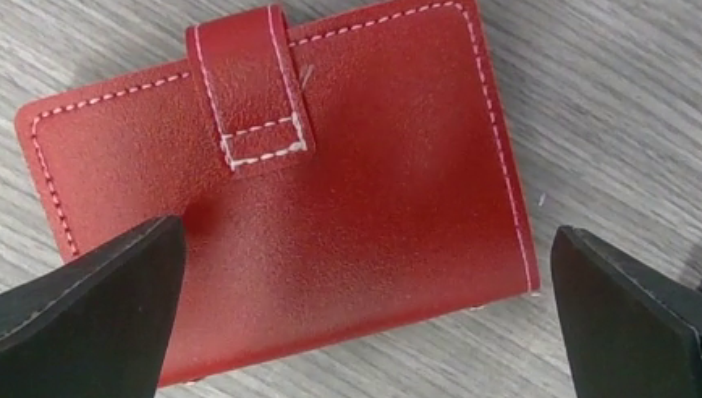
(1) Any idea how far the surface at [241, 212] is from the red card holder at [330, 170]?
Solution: roughly 2.2 cm
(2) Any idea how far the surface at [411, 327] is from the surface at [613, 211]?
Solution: roughly 6.0 cm
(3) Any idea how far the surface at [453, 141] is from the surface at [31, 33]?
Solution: roughly 10.8 cm
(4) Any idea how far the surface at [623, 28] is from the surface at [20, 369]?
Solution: roughly 14.7 cm
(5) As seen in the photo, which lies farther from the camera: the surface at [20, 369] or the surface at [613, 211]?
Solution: the surface at [613, 211]
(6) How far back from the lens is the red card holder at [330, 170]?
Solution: roughly 15.6 cm
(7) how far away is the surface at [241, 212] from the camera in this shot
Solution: roughly 15.9 cm
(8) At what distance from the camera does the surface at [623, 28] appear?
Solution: roughly 16.7 cm
